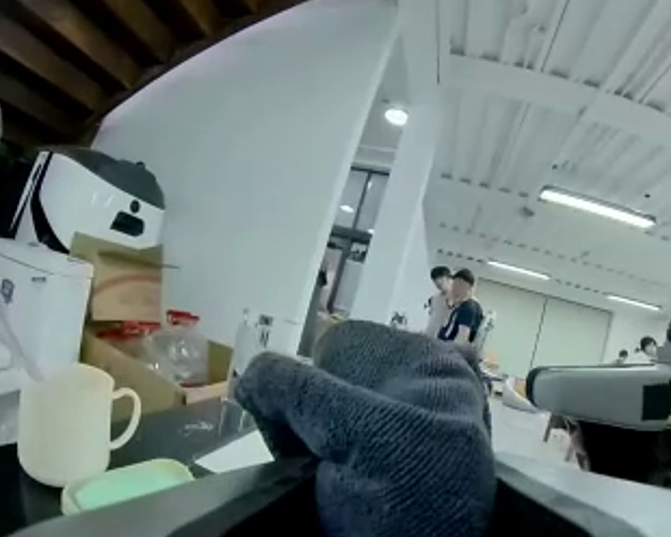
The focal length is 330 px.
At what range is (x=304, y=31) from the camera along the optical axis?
157.7 centimetres

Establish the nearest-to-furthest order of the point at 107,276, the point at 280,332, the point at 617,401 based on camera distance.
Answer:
1. the point at 617,401
2. the point at 280,332
3. the point at 107,276

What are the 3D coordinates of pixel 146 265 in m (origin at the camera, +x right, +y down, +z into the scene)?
(-0.683, -0.019, 1.139)

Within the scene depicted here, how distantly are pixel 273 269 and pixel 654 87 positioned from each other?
8.220 feet

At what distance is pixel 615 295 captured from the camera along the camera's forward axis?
3.70 meters

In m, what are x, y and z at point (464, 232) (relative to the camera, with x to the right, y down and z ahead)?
(1.819, -0.536, 4.425)

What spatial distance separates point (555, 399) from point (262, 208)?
4.530ft

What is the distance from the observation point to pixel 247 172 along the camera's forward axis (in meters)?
1.46

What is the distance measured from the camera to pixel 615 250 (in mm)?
3203

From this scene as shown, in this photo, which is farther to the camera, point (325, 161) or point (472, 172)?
point (472, 172)

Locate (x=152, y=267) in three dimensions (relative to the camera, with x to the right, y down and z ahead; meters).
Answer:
(-0.676, -0.012, 1.173)

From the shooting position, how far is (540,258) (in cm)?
404.4

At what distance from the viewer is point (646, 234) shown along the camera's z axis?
2.74m

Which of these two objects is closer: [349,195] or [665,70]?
[665,70]

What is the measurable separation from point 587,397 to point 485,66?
93.63 inches

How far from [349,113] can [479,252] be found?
372.9 cm

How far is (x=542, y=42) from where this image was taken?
153.1cm

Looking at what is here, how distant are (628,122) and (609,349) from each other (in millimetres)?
3221

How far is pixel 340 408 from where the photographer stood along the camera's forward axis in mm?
81

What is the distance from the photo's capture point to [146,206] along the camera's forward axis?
4.305 ft

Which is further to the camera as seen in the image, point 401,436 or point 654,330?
point 654,330

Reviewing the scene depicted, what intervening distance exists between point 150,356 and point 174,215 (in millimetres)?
712

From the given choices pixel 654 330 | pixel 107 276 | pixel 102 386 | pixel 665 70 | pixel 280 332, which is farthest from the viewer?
pixel 654 330
